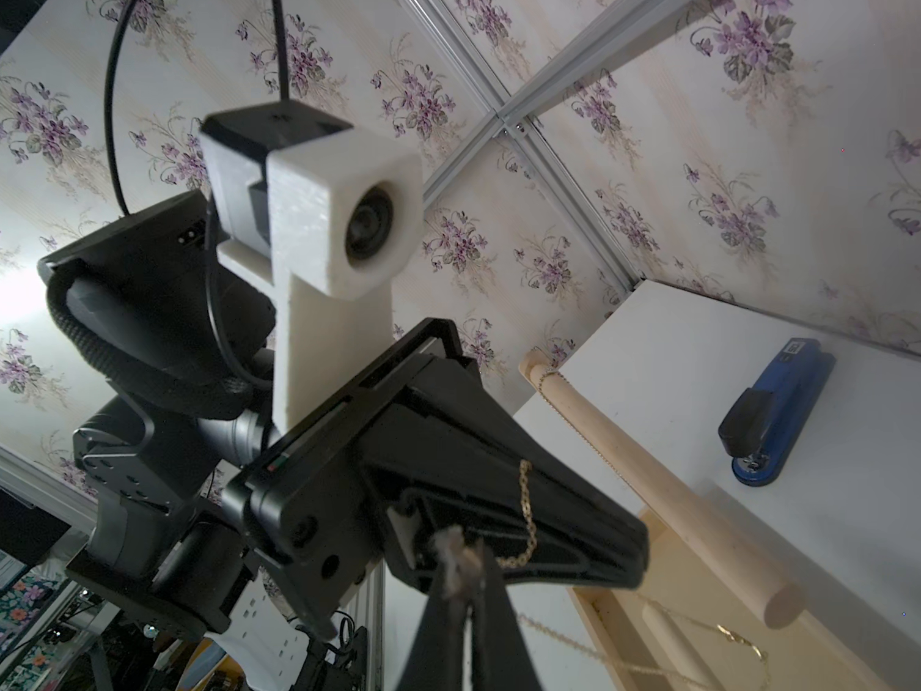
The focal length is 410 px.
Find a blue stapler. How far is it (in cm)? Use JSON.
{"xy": [759, 427], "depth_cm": 38.9}
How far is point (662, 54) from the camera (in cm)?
40.6
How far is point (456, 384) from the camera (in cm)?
14.2
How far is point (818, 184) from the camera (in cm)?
36.6
